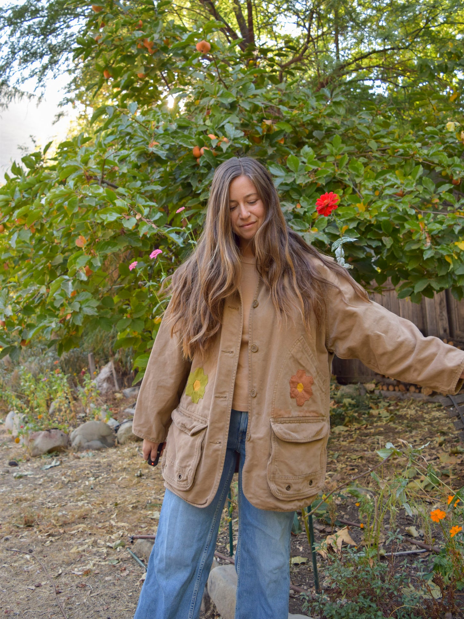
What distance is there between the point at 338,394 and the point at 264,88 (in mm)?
3233

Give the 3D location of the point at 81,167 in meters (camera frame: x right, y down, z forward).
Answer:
(-0.71, -0.67, 2.35)

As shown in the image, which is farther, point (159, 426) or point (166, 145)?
point (166, 145)

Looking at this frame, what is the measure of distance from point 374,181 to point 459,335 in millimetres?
3178

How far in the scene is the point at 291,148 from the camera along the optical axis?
9.93ft

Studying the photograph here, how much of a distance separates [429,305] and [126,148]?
148 inches

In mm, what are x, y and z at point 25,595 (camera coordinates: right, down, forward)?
(-894, 1237, 2160)

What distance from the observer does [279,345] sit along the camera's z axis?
4.57 feet

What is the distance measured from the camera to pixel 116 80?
309cm

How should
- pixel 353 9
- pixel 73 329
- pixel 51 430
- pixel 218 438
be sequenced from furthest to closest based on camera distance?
pixel 51 430
pixel 353 9
pixel 73 329
pixel 218 438

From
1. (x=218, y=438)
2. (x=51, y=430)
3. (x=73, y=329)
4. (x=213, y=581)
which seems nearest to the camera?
(x=218, y=438)

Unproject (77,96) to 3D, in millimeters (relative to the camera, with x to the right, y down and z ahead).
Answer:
(-1329, -1825, 4281)

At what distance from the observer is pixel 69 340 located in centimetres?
247

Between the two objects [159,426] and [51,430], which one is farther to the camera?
[51,430]

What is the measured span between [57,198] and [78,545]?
5.79 ft

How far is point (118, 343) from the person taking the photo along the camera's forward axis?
2.44m

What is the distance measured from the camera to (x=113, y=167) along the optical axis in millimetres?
2668

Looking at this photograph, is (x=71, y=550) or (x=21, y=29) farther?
(x=21, y=29)

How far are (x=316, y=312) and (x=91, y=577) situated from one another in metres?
1.73

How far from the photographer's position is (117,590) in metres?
2.18

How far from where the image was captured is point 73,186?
2.27 meters

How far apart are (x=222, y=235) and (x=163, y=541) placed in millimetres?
887

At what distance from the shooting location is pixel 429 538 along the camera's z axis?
6.30 feet
